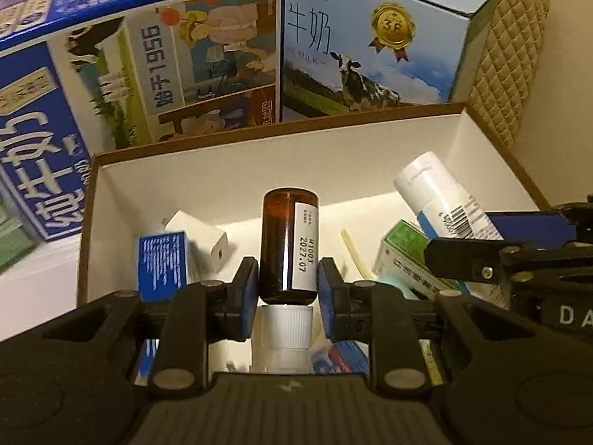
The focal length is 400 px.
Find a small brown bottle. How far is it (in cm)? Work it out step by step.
Position in the image: (289, 209)
Edges: (287, 304), (291, 188)
Size in the image = sqrt((291 - 287)^2 + (304 - 188)^2) = 116 px
Real size: about 4.6 cm
Depth = focal length * real size / size in the image = 400 * 4.6 / 116 = 15.9 cm
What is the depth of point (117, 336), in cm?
7.1
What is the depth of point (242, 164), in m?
0.339
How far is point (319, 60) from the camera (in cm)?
44.2
